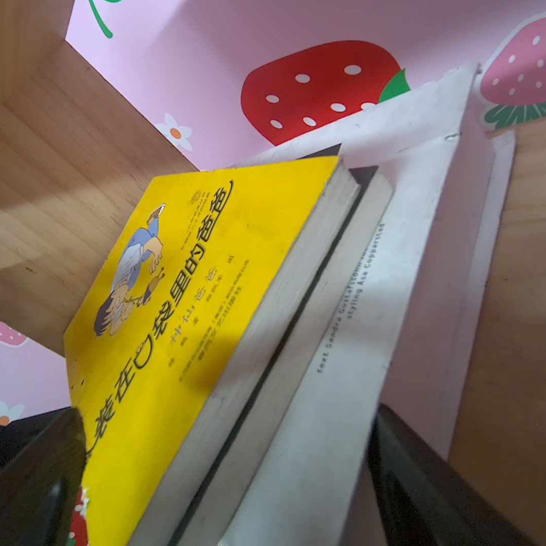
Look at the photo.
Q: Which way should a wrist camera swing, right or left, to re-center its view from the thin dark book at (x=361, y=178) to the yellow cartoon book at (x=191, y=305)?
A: left
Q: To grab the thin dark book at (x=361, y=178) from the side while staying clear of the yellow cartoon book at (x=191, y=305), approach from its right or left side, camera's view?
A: right
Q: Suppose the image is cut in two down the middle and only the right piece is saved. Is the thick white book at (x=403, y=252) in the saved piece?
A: yes
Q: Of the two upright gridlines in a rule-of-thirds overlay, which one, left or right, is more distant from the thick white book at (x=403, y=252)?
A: left
